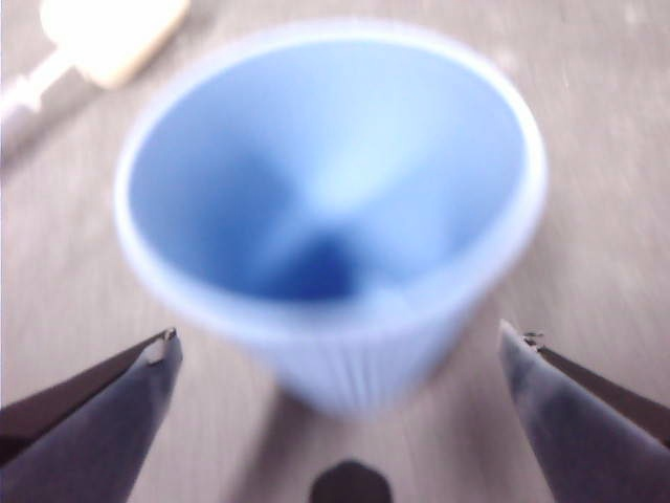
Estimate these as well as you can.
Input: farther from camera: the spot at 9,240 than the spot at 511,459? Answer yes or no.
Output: yes
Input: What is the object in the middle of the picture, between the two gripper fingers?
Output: It is a blue cup with a wide rim.
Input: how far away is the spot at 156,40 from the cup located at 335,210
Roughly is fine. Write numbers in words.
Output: two hundred six millimetres
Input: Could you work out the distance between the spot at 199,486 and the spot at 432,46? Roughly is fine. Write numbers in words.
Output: one hundred fifty-one millimetres
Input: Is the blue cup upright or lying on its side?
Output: Upright
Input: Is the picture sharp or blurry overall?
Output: Blurry
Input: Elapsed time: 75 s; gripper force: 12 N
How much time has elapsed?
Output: 75 s
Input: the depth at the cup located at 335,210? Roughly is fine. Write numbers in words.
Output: one hundred forty-nine millimetres
